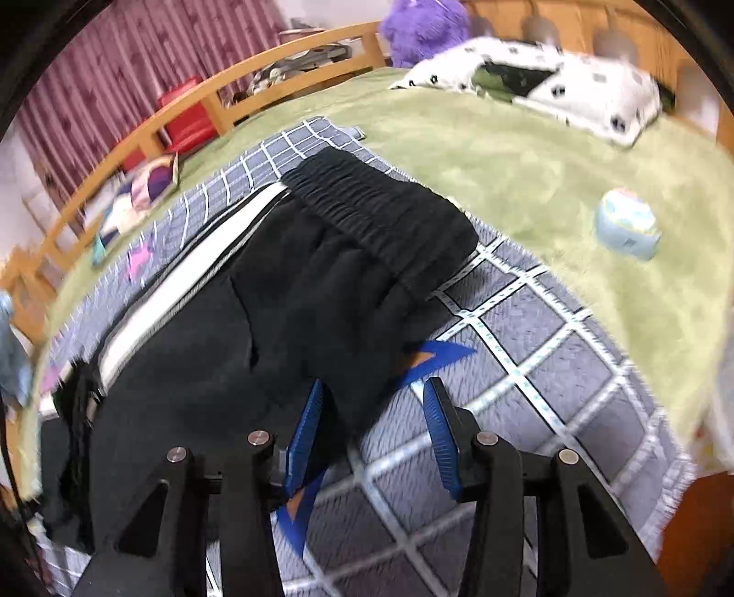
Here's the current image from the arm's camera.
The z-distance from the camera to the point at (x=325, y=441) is 120 millimetres.
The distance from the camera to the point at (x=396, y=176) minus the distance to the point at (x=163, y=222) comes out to -157 millimetres.
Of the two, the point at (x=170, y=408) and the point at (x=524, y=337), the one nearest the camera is the point at (x=524, y=337).
